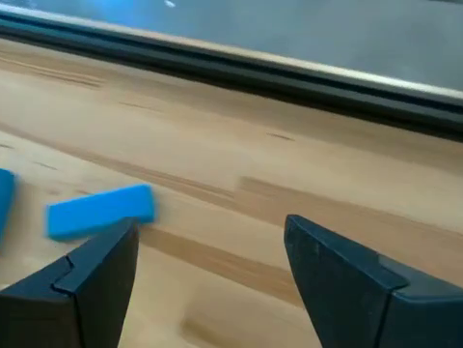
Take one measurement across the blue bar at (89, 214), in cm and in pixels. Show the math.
Physical span ≈ 7.9 cm
Edge pixels: (46, 224), (155, 201)
Span in pixels = √((155 − 46)² + (224 − 201)²) = 111 px
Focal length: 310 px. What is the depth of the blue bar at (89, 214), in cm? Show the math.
Distance from the camera = focal length × physical span ÷ span in pixels = 310 × 7.9 ÷ 111 = 22.1 cm
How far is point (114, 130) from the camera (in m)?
0.263
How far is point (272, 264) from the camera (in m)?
0.202
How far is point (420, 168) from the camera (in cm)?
21.2
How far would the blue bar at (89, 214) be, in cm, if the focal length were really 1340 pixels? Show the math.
Distance from the camera = focal length × physical span ÷ span in pixels = 1340 × 7.9 ÷ 111 = 95.4 cm
